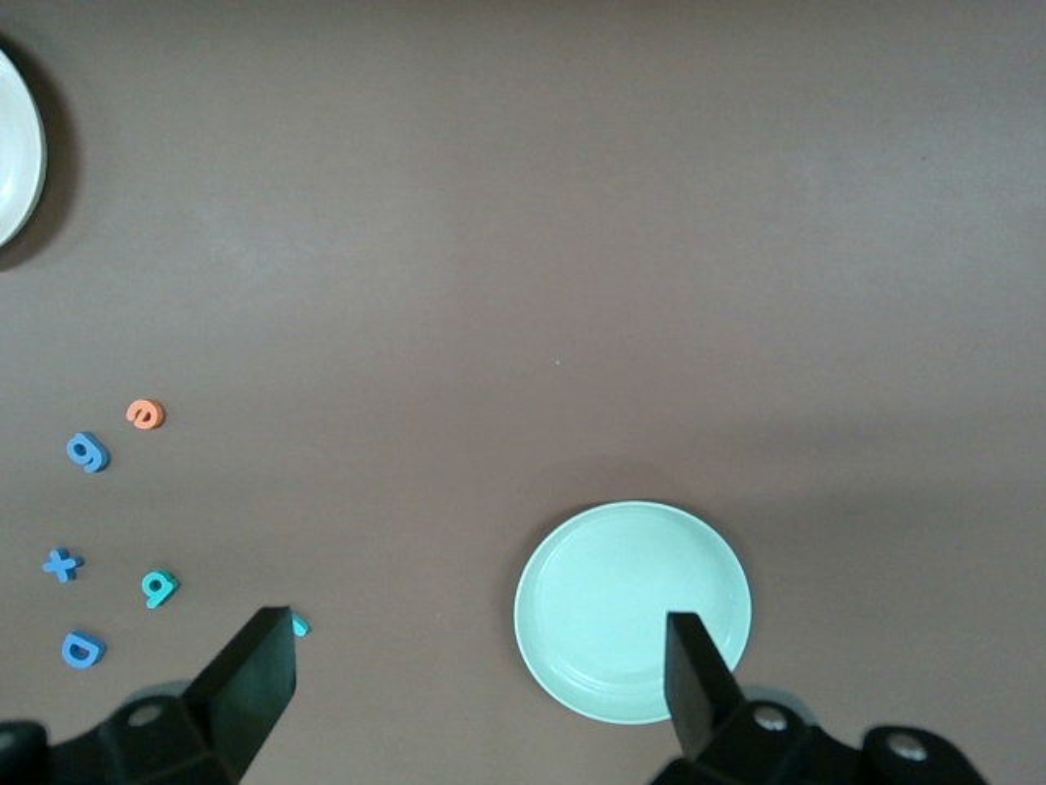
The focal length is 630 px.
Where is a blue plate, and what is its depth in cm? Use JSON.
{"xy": [626, 563], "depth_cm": 54.5}
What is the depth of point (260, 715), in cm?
13.0
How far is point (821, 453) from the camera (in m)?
0.531
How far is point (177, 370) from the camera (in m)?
0.533
